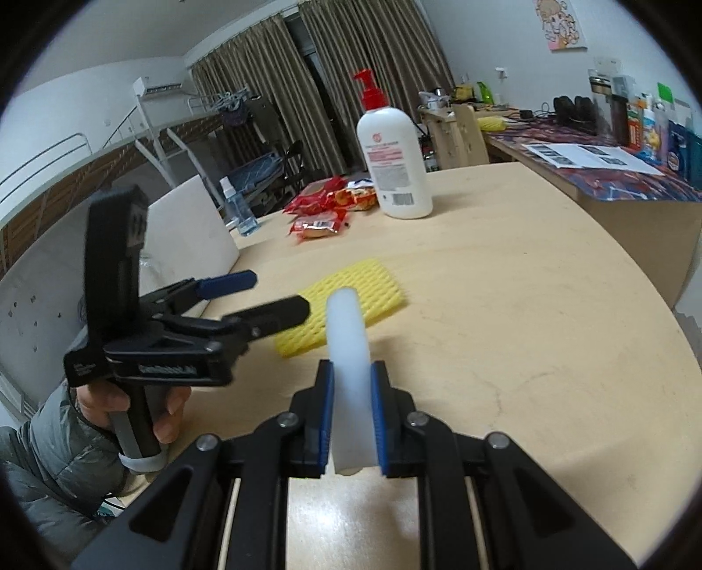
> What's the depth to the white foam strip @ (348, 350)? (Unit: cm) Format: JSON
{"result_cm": 13.0}
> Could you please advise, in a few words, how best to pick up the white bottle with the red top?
Grip its body, avoiding the pump
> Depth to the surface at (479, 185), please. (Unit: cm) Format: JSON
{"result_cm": 35.2}
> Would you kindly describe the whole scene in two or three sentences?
A gripper holds a smooth white object above a light wooden table, where a yellow textured pad, some red snack packets and a white pump bottle are resting. On the left, a person in a dark padded jacket holds another black gripper. Behind them are a loft bed, striped curtains and a cluttered desk.
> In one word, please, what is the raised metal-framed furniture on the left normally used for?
Sleeping
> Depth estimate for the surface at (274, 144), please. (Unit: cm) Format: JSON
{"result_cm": 302.6}
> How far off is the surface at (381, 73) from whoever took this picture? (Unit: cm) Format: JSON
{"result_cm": 238.6}
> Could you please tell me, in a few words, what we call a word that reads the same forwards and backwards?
It is a palindrome
